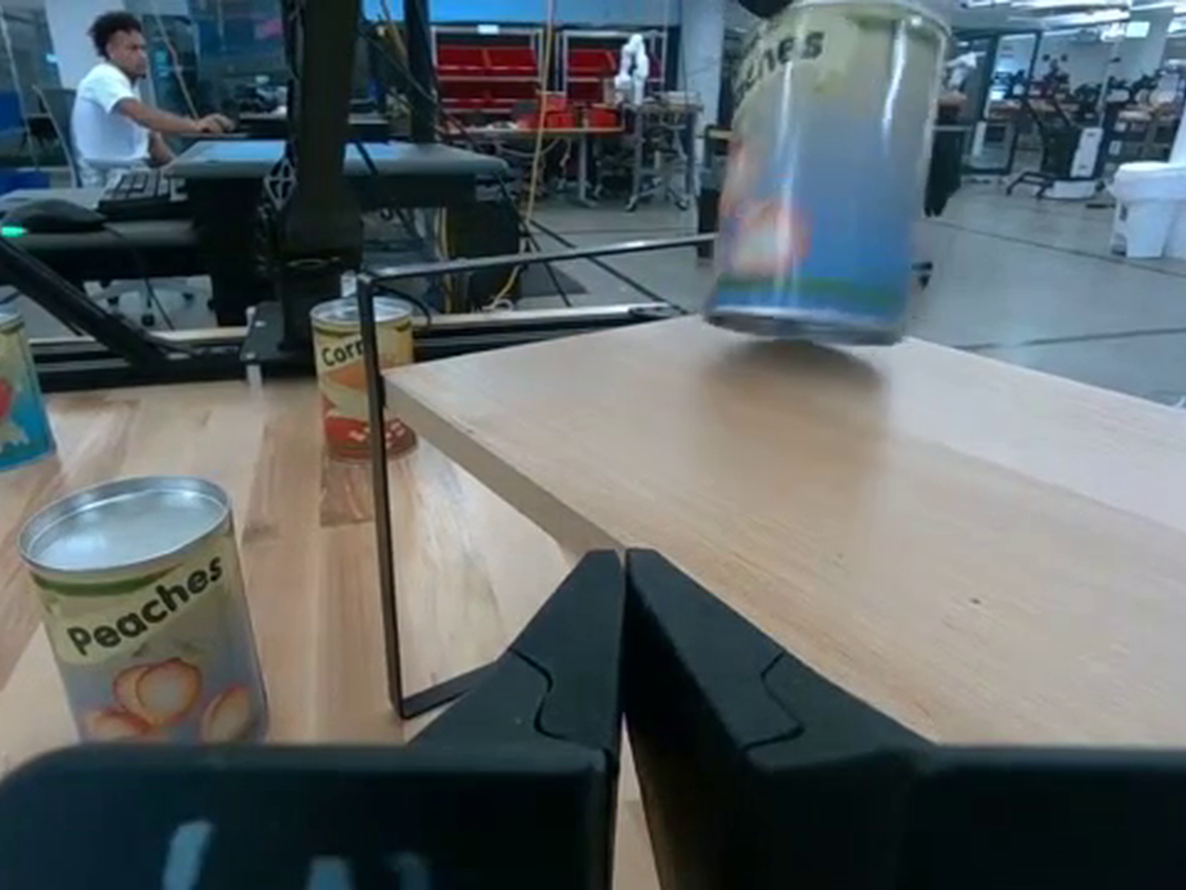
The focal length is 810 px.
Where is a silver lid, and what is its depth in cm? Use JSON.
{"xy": [127, 522], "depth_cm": 27.5}
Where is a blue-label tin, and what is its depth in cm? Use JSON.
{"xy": [841, 70], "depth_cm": 23.8}
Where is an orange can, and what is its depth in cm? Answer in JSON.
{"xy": [334, 317], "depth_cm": 52.1}
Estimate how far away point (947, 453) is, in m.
0.211
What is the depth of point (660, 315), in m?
0.835
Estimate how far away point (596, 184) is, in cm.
477.1
